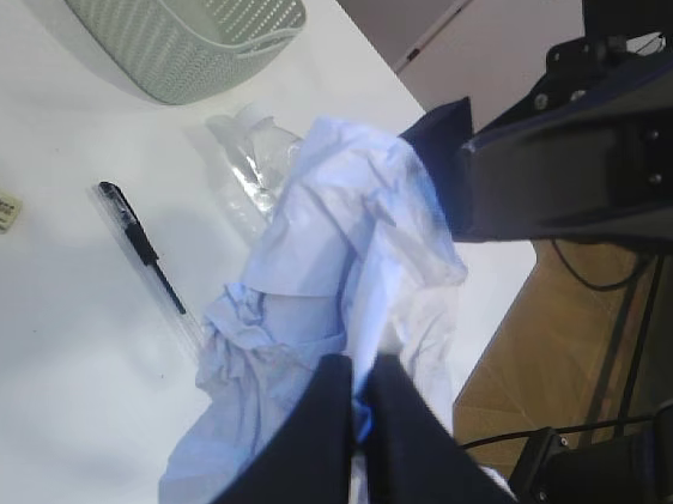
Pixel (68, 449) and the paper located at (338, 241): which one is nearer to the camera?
The paper located at (338, 241)
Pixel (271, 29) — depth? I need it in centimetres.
Roughly 54.5 cm
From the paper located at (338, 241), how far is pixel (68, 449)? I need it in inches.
Roughly 11.2 in
